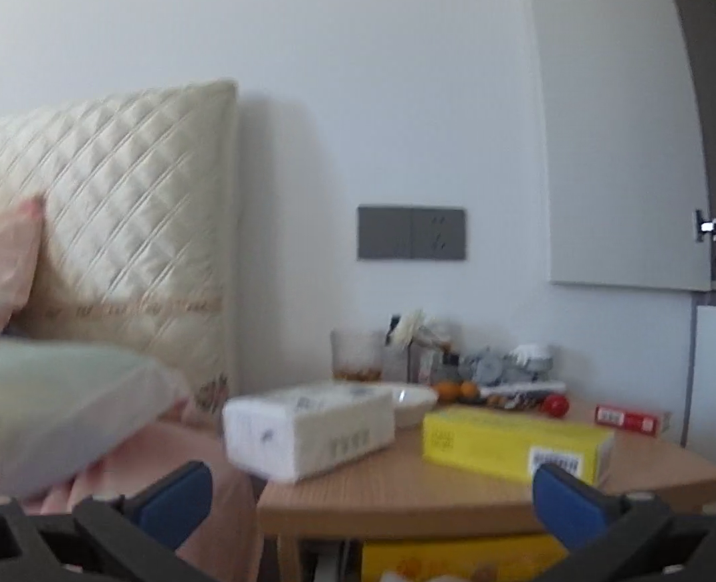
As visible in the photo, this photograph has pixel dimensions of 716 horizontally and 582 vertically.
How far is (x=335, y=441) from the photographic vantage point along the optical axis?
0.39 metres

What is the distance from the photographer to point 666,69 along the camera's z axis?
75.8cm

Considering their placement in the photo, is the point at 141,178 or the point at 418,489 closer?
the point at 418,489

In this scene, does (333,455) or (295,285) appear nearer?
(333,455)

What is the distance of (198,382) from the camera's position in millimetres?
632

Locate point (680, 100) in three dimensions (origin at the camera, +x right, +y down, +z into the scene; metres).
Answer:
(0.611, -0.390, 0.759)

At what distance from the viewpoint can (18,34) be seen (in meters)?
0.75

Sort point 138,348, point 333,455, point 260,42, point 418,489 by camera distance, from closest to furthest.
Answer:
point 418,489
point 333,455
point 138,348
point 260,42

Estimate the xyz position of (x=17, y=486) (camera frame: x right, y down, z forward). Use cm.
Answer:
(-26.9, 14.2, 29.5)

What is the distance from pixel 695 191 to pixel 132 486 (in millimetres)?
984

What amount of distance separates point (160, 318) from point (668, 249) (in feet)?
2.74

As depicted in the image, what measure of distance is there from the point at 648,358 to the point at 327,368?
1.890ft

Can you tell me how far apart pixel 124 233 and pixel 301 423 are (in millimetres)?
423

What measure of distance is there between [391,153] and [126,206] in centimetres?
41.3

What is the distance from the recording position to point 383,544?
36.0 cm

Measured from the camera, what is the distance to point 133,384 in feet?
1.40

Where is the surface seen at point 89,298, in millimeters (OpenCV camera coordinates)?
(-371, 1, 613)

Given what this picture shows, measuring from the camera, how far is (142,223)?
2.054 feet

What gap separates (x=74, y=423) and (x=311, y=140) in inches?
22.36

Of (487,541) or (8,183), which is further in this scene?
(8,183)

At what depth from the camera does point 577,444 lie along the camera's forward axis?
0.33 meters

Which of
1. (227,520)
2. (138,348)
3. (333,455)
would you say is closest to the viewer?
(333,455)

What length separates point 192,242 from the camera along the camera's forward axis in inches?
25.21
